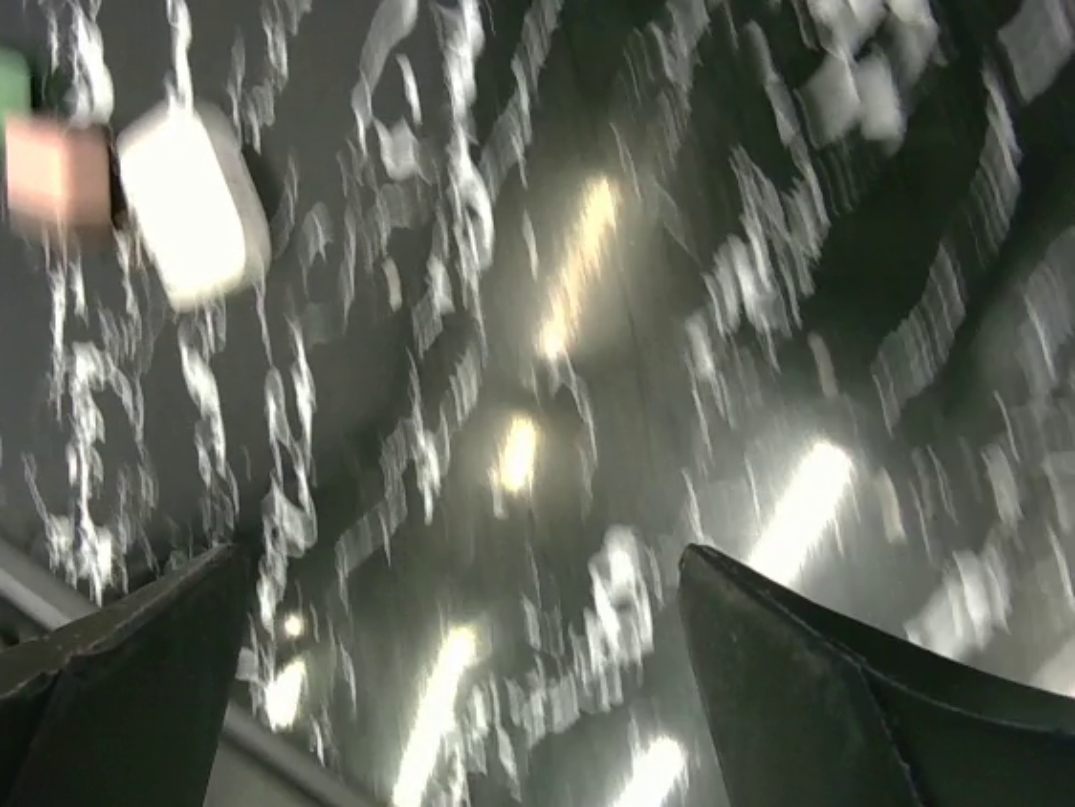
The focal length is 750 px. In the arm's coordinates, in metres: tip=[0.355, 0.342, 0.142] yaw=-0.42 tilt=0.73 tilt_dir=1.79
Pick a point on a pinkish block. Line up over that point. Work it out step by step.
Pinkish block: at (56, 163)
Where the gripper would land: (647, 418)
Gap right in the image ≈ -0.253 m
Gap up in the image ≈ 0.094 m
Image right, in the arm's axes = (cos(yaw), sin(yaw)) = (cos(-0.42), sin(-0.42)) = (0.913, -0.408)
Image up, in the arm's axes = (-sin(yaw), cos(yaw)) = (0.408, 0.913)
Move = gap right · image right + gap up · image up = -0.253 · (0.913, -0.408) + 0.094 · (0.408, 0.913) = (-0.193, 0.189) m
Target = tip + move = (0.355, 0.342) + (-0.193, 0.189) = (0.162, 0.531) m
Distance to move = √((-0.193)² + 0.189²) = 0.270 m
Already lined up (within 0.02 m)? 0.270 ≥ 0.02, so no
